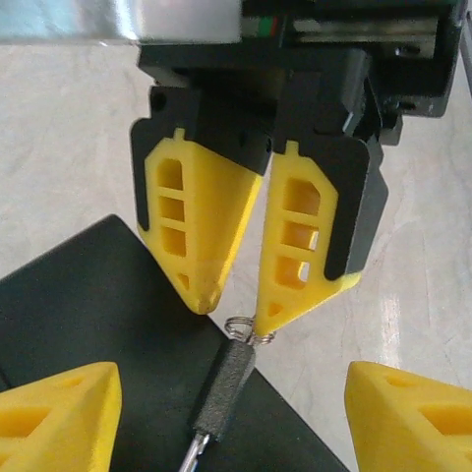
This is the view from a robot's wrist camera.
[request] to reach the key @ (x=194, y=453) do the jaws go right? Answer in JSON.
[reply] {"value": false}
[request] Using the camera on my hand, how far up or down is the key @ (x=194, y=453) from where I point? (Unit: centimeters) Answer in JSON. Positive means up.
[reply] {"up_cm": -4}
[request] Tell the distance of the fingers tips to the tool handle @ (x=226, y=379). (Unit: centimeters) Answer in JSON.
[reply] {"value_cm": 4}
